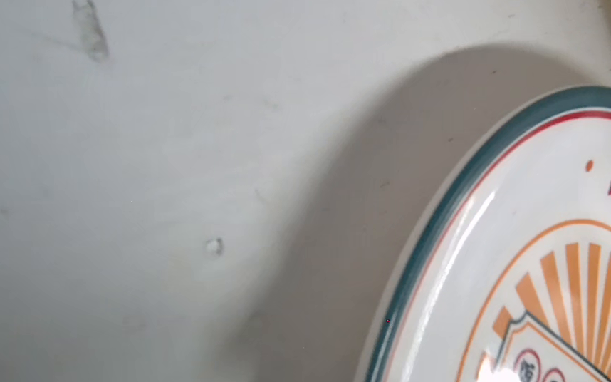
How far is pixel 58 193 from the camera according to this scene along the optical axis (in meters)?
0.08

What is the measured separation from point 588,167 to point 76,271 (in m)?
0.12

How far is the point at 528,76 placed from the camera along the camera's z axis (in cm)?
13.1

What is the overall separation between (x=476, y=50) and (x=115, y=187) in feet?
0.29

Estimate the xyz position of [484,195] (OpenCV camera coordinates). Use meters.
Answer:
(0.039, 0.001, 0.099)

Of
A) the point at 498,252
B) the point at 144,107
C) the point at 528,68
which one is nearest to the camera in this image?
the point at 144,107

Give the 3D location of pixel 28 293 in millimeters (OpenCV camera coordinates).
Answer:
(-38, 14, 76)

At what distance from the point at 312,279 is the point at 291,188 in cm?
1.7

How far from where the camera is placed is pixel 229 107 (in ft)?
0.29

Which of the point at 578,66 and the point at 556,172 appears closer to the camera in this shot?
the point at 556,172

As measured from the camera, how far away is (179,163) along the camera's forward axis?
8.5 cm

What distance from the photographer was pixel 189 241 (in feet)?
0.28

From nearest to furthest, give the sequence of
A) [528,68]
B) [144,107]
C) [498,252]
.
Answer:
1. [144,107]
2. [498,252]
3. [528,68]

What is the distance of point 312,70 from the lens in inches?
3.77

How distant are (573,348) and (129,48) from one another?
0.12 meters

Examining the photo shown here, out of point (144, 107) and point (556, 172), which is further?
point (556, 172)

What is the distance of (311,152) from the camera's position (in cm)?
9.5

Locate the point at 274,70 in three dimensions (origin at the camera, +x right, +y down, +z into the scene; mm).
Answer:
(-5, -21, 92)

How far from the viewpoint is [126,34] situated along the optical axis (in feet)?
0.27

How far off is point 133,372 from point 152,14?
0.175 ft

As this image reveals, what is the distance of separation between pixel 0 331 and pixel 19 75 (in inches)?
1.31

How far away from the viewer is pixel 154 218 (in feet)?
0.27

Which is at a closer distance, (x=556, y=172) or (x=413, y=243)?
(x=413, y=243)
